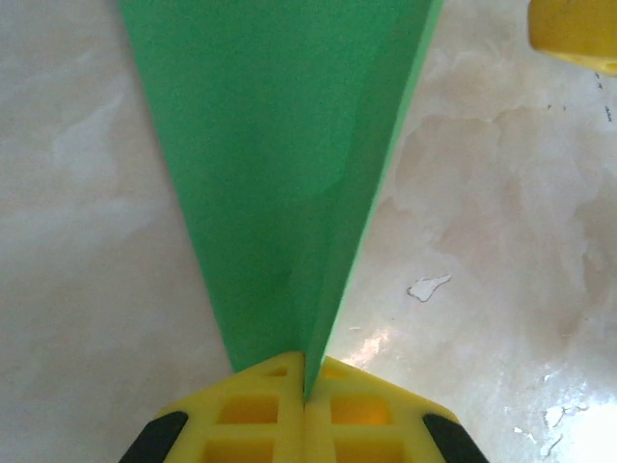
The camera sees the surface at (107, 388) at a depth of 4 inches.
The estimated depth of the surface at (156, 175) from the camera is 4 inches.
The Euclidean distance from the surface at (520, 237) to the surface at (107, 388) measures 5 inches.
